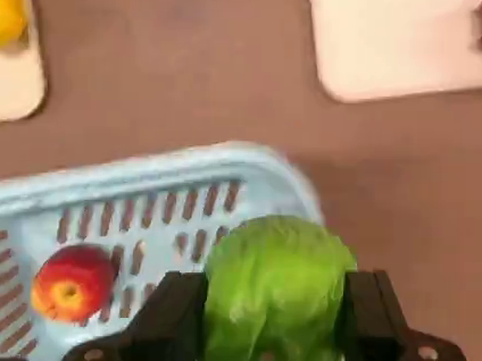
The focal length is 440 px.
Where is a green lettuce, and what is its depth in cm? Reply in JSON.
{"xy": [275, 300], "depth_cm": 12.3}
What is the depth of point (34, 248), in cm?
44.6
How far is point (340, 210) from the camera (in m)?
0.475
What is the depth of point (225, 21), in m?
0.440
